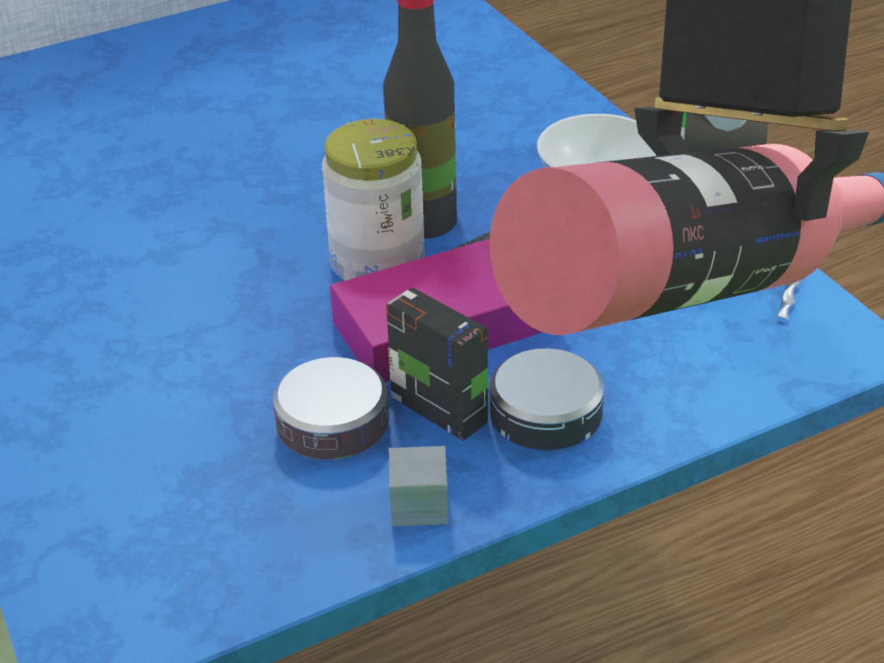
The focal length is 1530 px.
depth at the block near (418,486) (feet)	3.5
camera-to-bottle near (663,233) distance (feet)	2.3
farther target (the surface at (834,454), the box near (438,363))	surface at (834,454)
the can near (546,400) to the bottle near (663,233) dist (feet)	1.5
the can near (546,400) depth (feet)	3.7
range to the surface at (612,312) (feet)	2.2
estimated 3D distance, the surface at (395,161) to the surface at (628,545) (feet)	3.5
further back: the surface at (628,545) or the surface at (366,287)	surface at (628,545)
